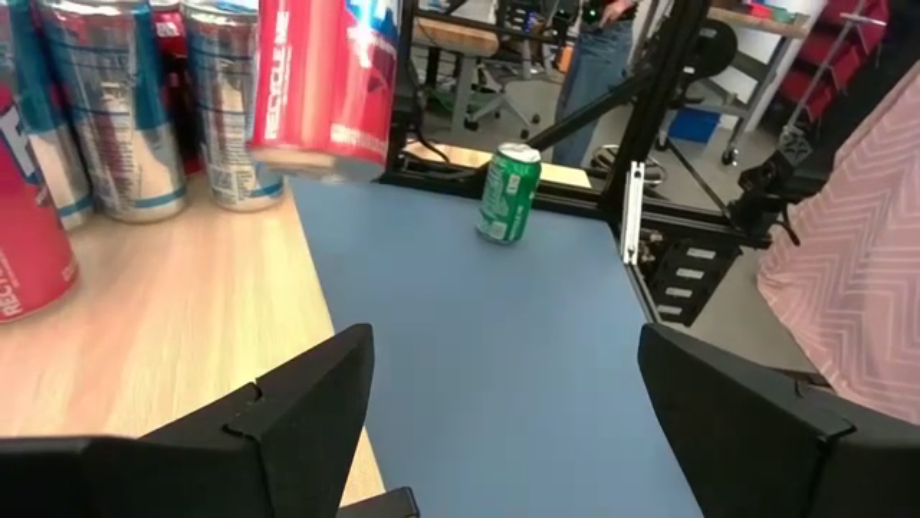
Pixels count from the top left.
Suppose the silver-and-blue can located at (26, 76) and a cup placed at the exact middle of the image trade positions. Which way does the cup travel, left or right?
left
If a plate must go to the left of both the silver-and-blue can located at (26, 76) and the red can located at (331, 38) in the image, which one must it go beside, the red can located at (331, 38) or the silver-and-blue can located at (26, 76)?
the silver-and-blue can
